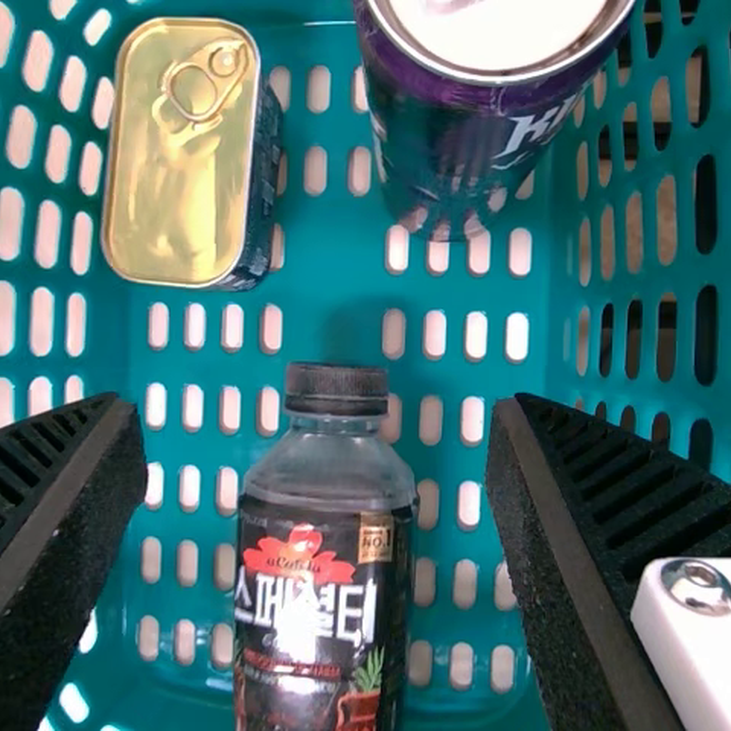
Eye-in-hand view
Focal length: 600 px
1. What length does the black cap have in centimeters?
3.8
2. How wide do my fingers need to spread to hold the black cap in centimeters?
1.8
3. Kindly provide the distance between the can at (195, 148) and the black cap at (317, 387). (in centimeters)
10.2
